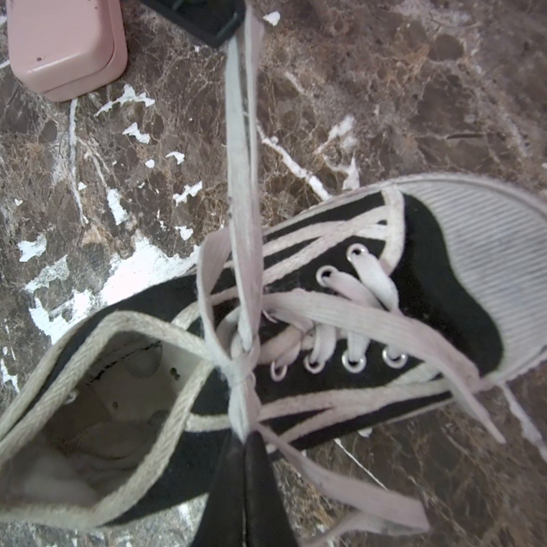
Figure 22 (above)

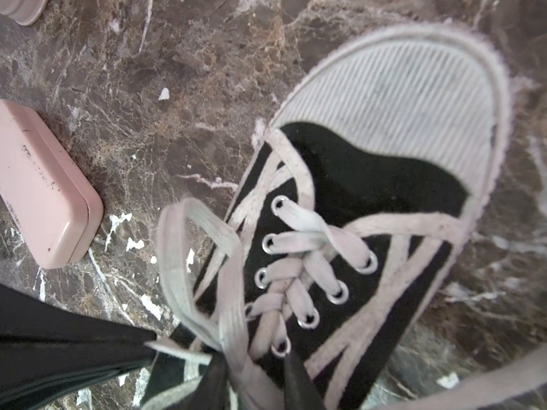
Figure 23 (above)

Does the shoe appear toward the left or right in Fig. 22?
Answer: right
